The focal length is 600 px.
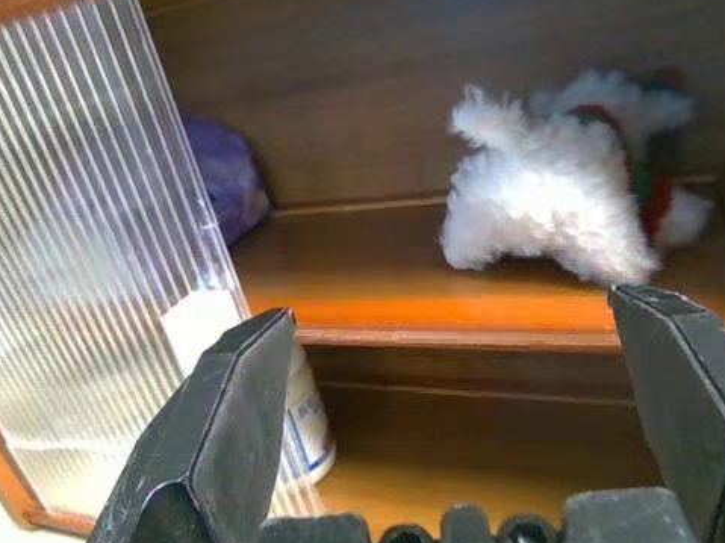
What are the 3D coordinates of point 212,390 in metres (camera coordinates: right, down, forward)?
(-0.020, 0.016, 0.081)

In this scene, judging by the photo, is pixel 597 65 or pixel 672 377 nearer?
pixel 672 377

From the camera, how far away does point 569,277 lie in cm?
32.0

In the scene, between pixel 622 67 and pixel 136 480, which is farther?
pixel 622 67

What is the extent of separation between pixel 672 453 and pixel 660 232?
0.887 feet

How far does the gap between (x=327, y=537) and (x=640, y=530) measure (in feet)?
0.107

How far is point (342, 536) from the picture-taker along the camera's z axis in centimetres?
6.4

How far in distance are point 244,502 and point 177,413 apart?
0.015 m

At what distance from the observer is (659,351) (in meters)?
0.087

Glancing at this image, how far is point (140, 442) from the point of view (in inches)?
2.97

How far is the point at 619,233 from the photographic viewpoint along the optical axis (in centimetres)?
29.4

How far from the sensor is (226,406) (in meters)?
0.079

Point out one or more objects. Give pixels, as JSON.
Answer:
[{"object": "purple box", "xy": [224, 174]}]

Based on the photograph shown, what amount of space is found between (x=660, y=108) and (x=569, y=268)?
0.135 metres

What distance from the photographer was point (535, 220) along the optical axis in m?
0.311

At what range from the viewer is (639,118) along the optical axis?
0.358 metres

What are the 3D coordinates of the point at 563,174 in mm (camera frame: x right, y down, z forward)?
(105, -50, 305)
